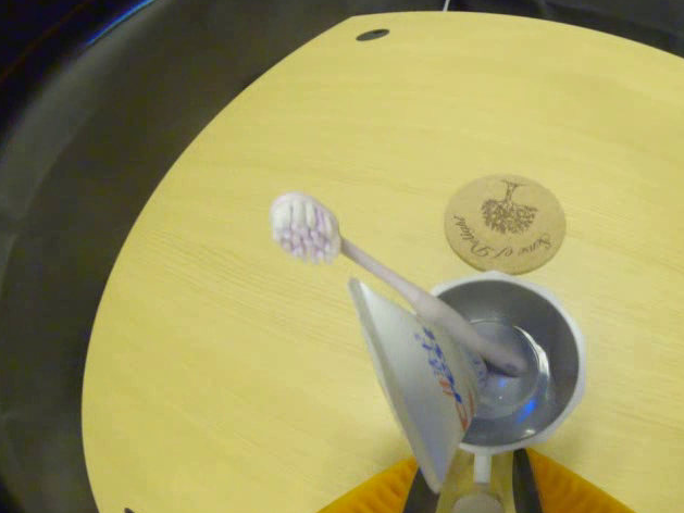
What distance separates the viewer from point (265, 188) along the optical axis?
353 millimetres

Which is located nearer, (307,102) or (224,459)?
(224,459)

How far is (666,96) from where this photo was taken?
0.210 m

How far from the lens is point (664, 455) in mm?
110

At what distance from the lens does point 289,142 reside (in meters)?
0.370

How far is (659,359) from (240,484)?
364mm

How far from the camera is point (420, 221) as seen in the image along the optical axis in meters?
0.264

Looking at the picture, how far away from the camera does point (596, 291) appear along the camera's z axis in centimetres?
18.4

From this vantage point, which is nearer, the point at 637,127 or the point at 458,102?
the point at 637,127

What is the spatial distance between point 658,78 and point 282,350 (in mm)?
503

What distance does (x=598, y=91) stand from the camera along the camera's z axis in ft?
0.783

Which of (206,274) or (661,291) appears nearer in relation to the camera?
(661,291)

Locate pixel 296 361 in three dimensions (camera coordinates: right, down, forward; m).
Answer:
(-0.039, 0.088, 0.255)

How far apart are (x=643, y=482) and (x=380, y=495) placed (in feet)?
0.631

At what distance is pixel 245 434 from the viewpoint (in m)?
0.255

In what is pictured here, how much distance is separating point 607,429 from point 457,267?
0.543 feet

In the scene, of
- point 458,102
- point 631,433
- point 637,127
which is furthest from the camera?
point 458,102

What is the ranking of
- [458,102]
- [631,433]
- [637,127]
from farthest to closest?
[458,102] > [637,127] > [631,433]

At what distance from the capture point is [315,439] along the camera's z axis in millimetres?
224

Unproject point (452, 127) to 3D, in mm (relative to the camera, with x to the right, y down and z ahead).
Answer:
(91, -140, 292)

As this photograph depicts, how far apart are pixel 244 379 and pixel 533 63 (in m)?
0.447

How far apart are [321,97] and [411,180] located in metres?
0.204

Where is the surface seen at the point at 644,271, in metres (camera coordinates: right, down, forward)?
(0.209, 0.003, 0.174)
